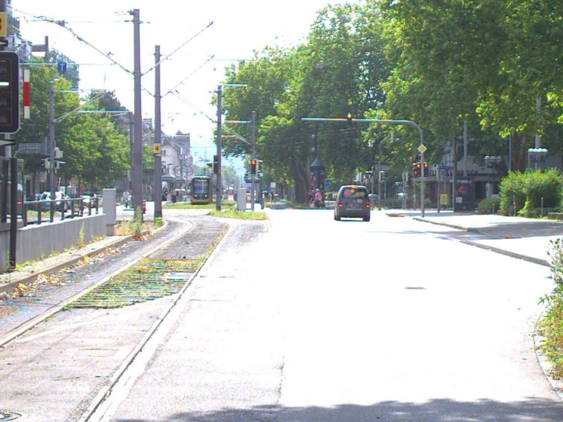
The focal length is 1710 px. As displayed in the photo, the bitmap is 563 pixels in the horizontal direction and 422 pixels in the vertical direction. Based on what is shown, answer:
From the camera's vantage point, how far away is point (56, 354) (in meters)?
15.6

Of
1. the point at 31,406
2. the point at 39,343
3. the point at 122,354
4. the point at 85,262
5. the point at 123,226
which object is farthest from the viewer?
the point at 123,226

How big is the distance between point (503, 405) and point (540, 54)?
186 feet

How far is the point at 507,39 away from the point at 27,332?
55.1 m

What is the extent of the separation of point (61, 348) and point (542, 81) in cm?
5330

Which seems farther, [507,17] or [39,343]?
[507,17]

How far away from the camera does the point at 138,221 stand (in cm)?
5038

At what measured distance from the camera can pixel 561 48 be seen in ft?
225

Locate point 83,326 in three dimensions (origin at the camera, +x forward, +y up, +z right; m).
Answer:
(18.62, -1.25, -2.14)

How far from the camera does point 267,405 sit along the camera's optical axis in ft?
40.1

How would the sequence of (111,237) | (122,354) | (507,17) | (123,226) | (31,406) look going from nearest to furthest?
(31,406), (122,354), (111,237), (123,226), (507,17)

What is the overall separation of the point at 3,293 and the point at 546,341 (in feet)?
27.6

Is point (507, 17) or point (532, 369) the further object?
point (507, 17)

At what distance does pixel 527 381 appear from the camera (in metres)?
13.8

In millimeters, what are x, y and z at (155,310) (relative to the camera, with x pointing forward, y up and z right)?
(21198, -1219, -1557)

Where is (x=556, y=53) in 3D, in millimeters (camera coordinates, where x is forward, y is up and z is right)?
(67978, 6243, 10946)

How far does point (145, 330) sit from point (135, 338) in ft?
1.80

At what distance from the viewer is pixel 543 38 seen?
71.7 m

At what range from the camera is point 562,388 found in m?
13.4

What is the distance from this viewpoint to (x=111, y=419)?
1125 centimetres

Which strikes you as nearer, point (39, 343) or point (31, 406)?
point (31, 406)

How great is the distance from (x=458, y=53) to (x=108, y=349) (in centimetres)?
5541

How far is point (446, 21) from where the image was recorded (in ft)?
237
